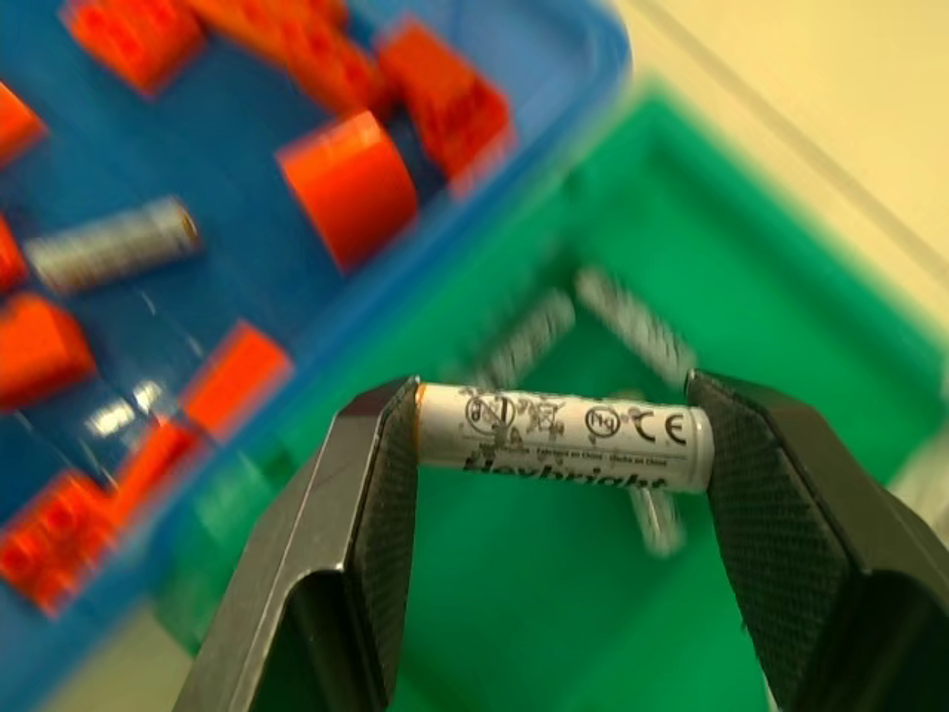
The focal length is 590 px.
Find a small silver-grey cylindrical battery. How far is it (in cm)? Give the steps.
Pixel: (120, 245)
Edges: (36, 272), (193, 222)
Span in pixels = sqrt((193 - 36)^2 + (272 - 222)^2) = 165 px
Actual span ≈ 4.7 cm
Depth = focal length * actual span / span in pixels = 590 * 4.7 / 165 = 16.8 cm
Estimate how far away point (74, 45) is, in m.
0.20
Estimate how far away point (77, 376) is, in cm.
17.1
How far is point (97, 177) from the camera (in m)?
0.19
